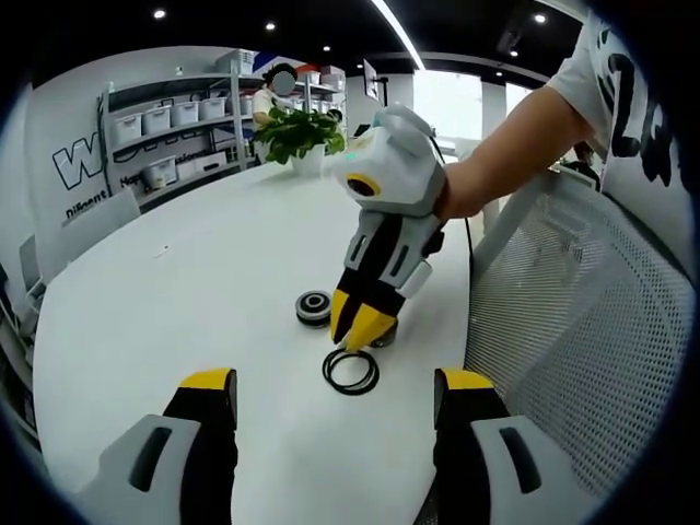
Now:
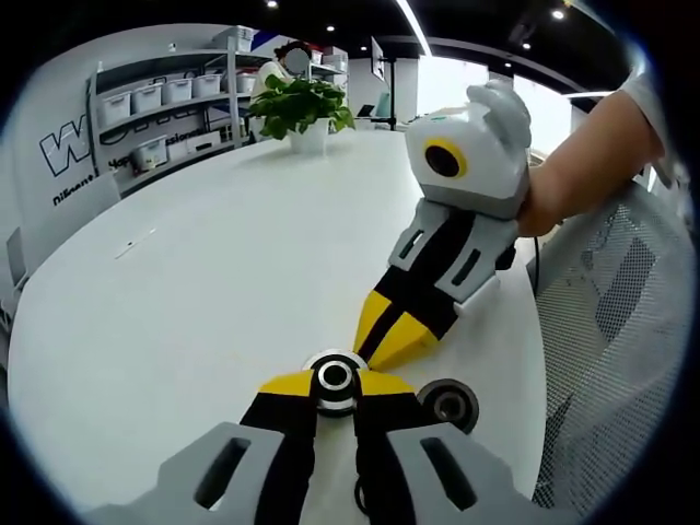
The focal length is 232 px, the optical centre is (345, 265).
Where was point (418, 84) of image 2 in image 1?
[414, 99]
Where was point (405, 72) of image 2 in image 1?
[400, 88]
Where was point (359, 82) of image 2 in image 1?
[355, 101]
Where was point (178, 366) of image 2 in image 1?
[219, 312]
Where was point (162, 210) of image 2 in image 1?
[188, 223]
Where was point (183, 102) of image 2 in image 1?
[190, 124]
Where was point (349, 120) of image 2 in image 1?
[340, 146]
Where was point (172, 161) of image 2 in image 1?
[181, 180]
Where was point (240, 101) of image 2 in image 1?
[243, 122]
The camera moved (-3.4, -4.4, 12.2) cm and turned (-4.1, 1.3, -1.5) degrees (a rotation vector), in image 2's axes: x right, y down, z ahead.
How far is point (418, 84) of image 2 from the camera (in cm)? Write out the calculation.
Same point in image 1: (414, 99)
Lens distortion: too large to triangulate
Depth by eye ≈ 371.8 cm
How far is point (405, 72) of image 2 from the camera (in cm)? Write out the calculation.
Same point in image 1: (400, 88)
Lens distortion: too large to triangulate
Depth by eye ≈ 365.0 cm
